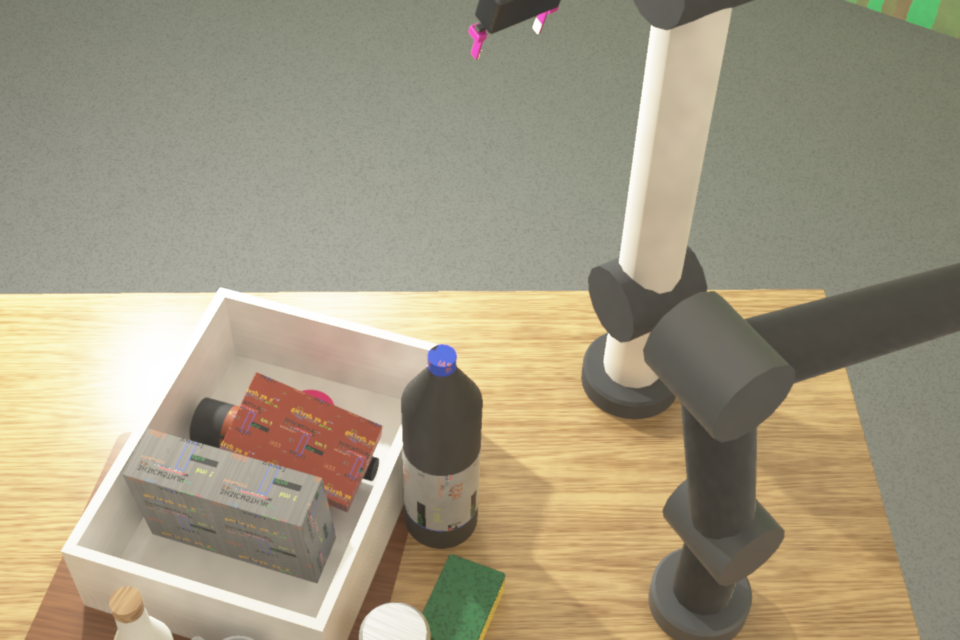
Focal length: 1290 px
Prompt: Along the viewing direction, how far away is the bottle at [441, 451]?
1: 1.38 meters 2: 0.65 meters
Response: 1

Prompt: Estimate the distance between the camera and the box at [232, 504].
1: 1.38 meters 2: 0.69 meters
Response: 1

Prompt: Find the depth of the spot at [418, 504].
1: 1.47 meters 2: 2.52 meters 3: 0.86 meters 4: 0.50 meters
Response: 1

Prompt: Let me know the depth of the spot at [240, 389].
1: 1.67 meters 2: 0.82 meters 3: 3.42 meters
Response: 1

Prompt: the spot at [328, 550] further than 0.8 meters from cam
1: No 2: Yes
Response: 2

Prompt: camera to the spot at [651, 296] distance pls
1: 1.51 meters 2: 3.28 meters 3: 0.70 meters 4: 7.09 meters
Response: 1

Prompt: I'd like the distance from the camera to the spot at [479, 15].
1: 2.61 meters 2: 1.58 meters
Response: 2

